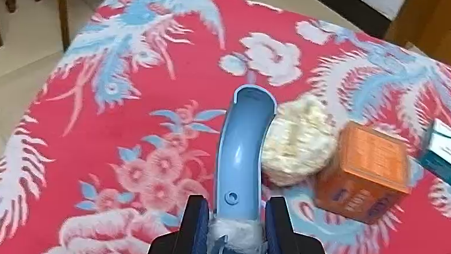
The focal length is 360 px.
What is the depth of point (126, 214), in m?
0.198
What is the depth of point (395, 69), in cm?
37.5
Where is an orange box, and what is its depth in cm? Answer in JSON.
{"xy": [366, 173], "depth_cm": 20.3}
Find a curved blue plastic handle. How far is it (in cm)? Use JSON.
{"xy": [239, 157], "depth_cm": 13.6}
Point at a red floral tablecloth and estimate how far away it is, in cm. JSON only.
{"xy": [110, 239], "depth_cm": 18.5}
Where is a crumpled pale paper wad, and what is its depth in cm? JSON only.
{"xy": [297, 143], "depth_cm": 20.8}
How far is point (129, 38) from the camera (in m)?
0.305
